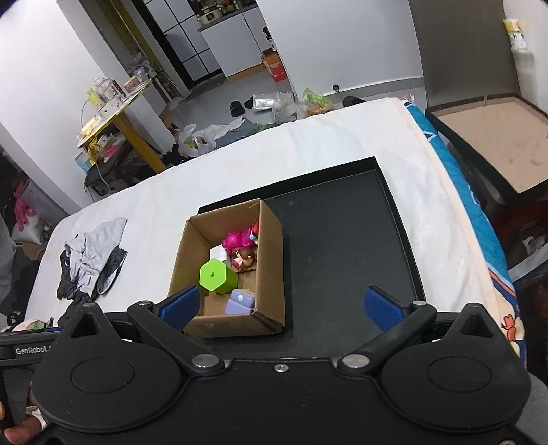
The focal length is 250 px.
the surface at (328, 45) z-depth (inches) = 48.4
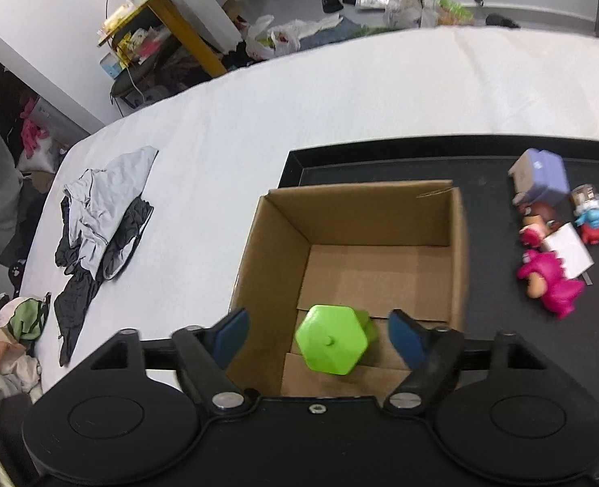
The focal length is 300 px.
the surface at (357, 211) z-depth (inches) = 9.0
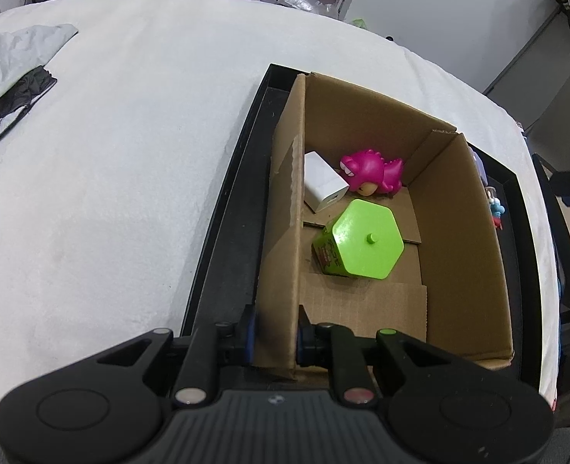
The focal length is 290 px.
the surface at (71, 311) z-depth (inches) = 7.0
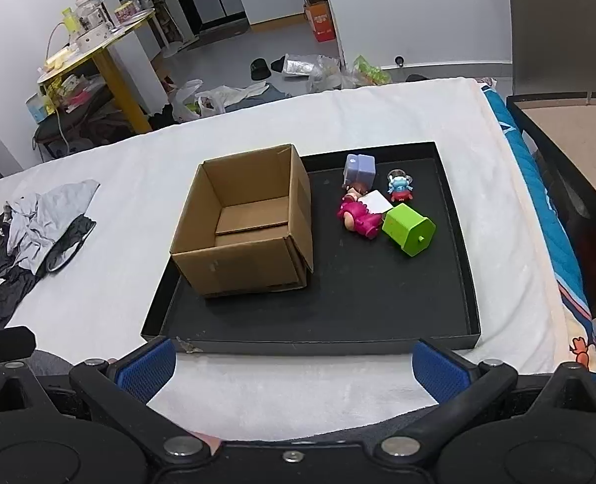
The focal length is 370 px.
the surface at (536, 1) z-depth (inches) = 22.5
